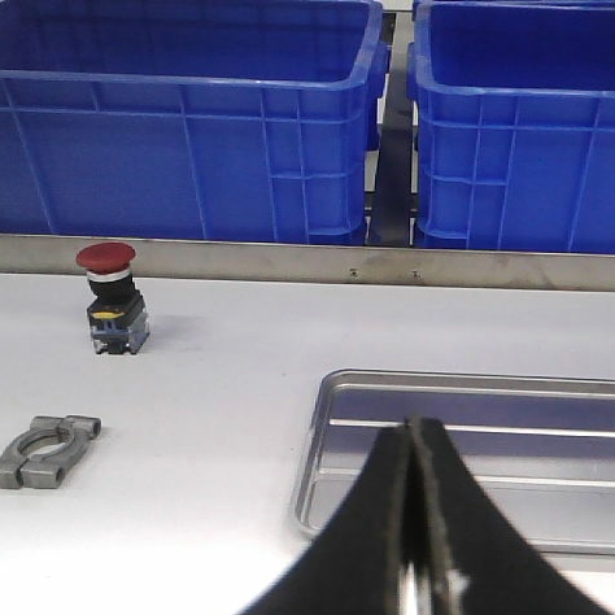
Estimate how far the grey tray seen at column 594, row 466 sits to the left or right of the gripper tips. Right: 110mm.
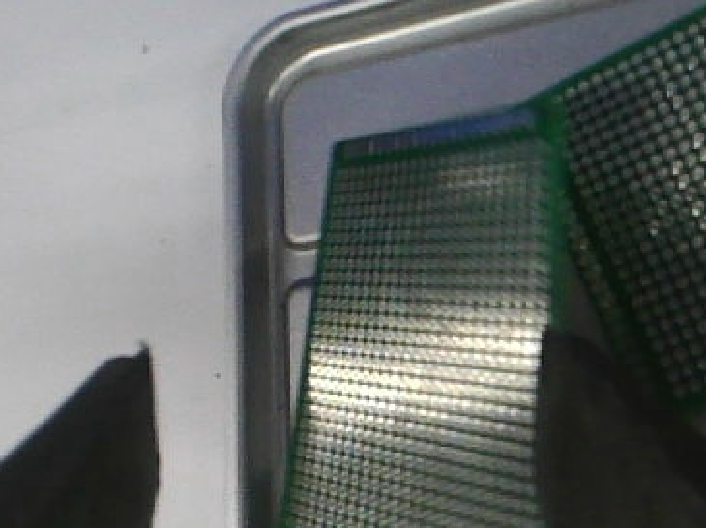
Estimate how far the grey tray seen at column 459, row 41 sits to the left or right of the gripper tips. Right: 23mm.
